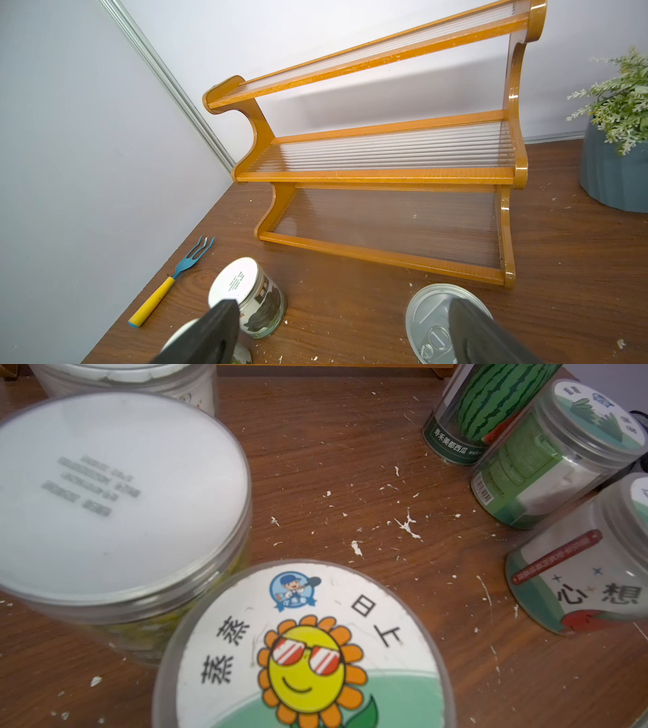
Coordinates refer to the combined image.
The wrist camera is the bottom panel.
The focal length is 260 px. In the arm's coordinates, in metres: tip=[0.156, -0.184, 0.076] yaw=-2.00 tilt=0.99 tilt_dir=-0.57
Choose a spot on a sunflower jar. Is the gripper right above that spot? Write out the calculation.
Sunflower jar: at (307, 676)
Where the gripper would land: (301, 722)
Offset right in the image ≈ -0.007 m, ignoring height (the point only appears right of the landing spot because of the viewpoint)
Offset up in the image ≈ 0.008 m
Image right, in the arm's axes = (cos(yaw), sin(yaw)) = (cos(-2.00), sin(-2.00)) = (-0.416, -0.909)
Image up, in the arm's axes = (-sin(yaw), cos(yaw)) = (0.909, -0.416)
Move = offset right × image right + offset up × image up = -0.007 × (-0.416, -0.909) + 0.008 × (0.909, -0.416) = (0.010, 0.003) m
Goal = tip + move = (0.156, -0.184) + (0.010, 0.003) = (0.166, -0.181) m
Length of the move = √(0.010² + 0.003²) = 0.010 m
Lined up (within 0.02 m)? 0.010 < 0.02, so yes
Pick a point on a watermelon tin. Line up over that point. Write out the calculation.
Watermelon tin: at (501, 389)
Where the gripper would land: (301, 722)
Offset right in the image ≈ 0.173 m
Offset up in the image ≈ 0.237 m
Image right, in the arm's axes = (cos(yaw), sin(yaw)) = (cos(-2.00), sin(-2.00)) = (-0.416, -0.909)
Image up, in the arm's axes = (-sin(yaw), cos(yaw)) = (0.909, -0.416)
Move = offset right × image right + offset up × image up = 0.173 × (-0.416, -0.909) + 0.237 × (0.909, -0.416) = (0.143, -0.256) m
Goal = tip + move = (0.156, -0.184) + (0.143, -0.256) = (0.299, -0.440) m
Length of the move = √(0.143² + (-0.256)²) = 0.293 m
Already lined up (within 0.02 m)? 0.293 ≥ 0.02, so no
